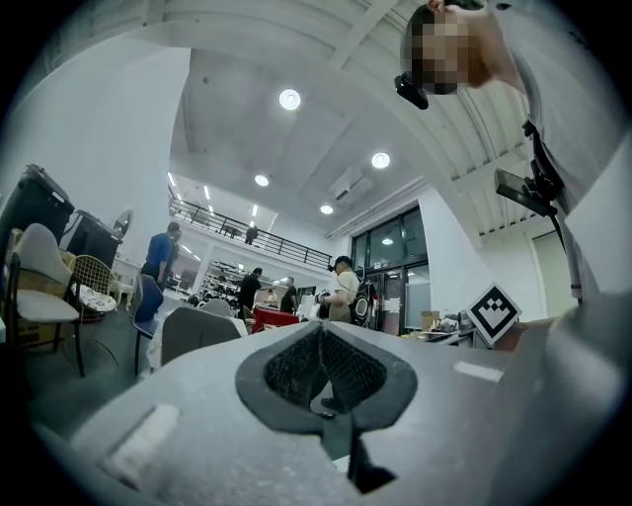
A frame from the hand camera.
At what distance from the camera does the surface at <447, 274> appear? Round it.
2.7 metres
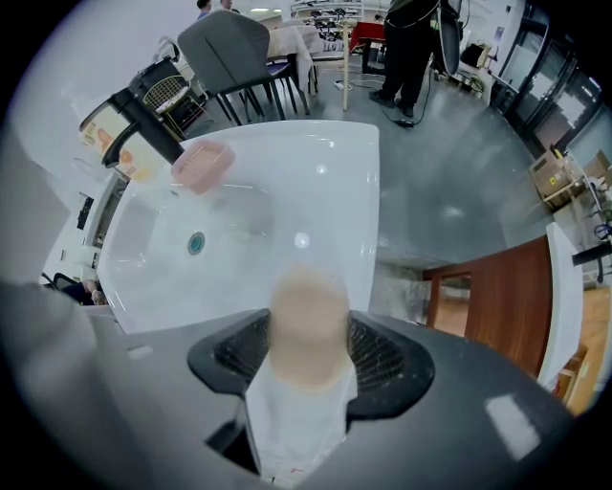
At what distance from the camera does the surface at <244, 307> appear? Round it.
0.2 metres
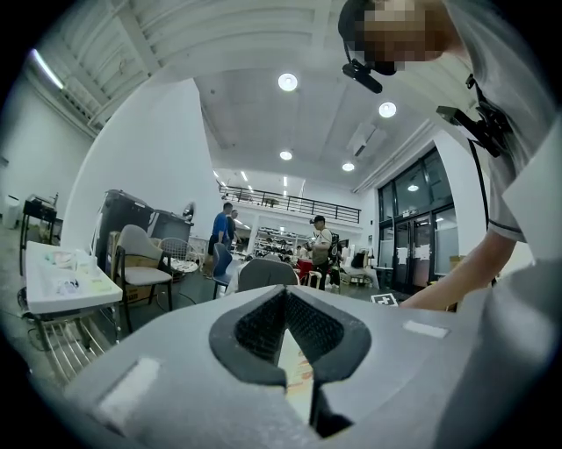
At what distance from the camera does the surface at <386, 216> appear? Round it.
4.7 metres
